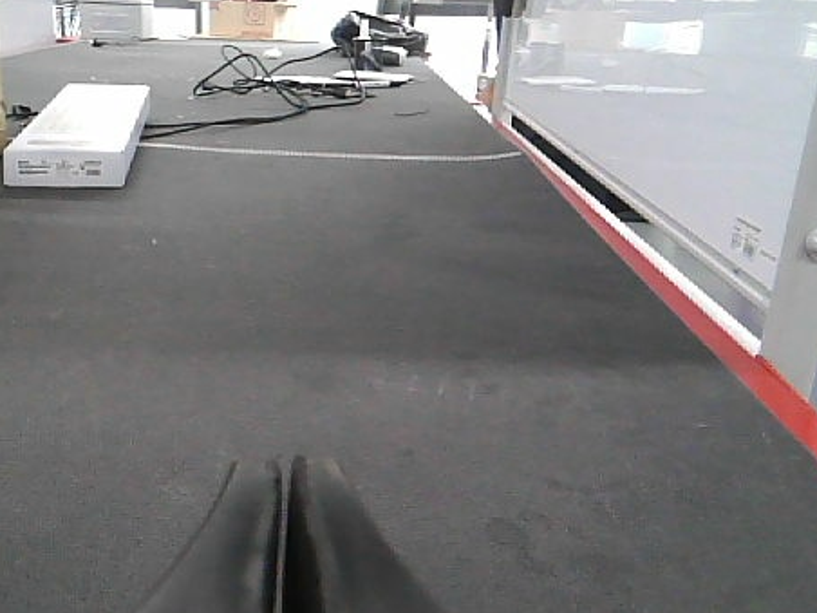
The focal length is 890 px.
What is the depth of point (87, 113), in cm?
126.3
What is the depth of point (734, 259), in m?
0.719
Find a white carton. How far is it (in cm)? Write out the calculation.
Position in the image: (80, 143)
Edge pixels: (20, 135), (140, 135)
Span in the image = 140 - 20 = 120 px
Actual span ≈ 14.7 cm
Depth = focal length · actual span / span in the image = 890 · 14.7 / 120 = 109.0 cm
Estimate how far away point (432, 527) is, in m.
0.430
